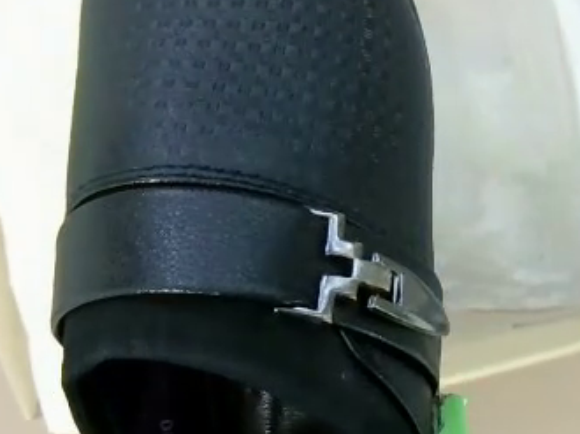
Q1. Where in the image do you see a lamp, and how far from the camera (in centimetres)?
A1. I don't see a lamp.

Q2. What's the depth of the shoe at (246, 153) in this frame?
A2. 11.2 centimeters.

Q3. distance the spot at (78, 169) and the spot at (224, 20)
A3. 4.0 centimeters.

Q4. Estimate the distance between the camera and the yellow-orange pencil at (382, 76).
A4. I can't tell, because I don't see any yellow-orange pencil.

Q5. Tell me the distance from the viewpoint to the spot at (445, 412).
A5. 12.6 centimeters.

